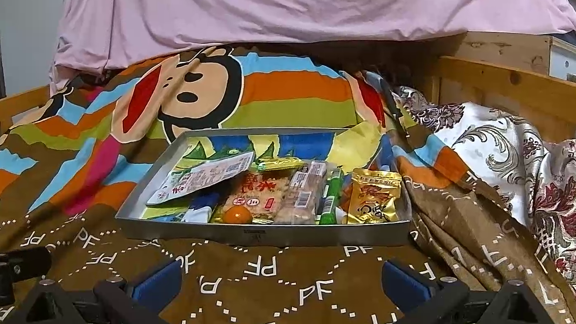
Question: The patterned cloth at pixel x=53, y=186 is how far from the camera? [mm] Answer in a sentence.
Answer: The camera is separated from the patterned cloth at pixel x=53, y=186 by 390 mm.

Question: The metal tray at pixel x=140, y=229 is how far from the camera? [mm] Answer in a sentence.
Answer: The camera is separated from the metal tray at pixel x=140, y=229 by 354 mm.

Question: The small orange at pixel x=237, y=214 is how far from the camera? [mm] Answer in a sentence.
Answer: The camera is separated from the small orange at pixel x=237, y=214 by 337 mm.

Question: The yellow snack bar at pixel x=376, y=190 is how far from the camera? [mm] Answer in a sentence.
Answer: The camera is separated from the yellow snack bar at pixel x=376, y=190 by 353 mm.

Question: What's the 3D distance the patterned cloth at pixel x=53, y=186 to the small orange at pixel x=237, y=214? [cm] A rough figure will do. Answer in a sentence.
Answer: Taking depth into account, the patterned cloth at pixel x=53, y=186 and the small orange at pixel x=237, y=214 are 32 cm apart.

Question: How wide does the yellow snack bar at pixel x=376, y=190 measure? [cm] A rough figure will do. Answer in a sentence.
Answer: The yellow snack bar at pixel x=376, y=190 has a width of 5 cm.

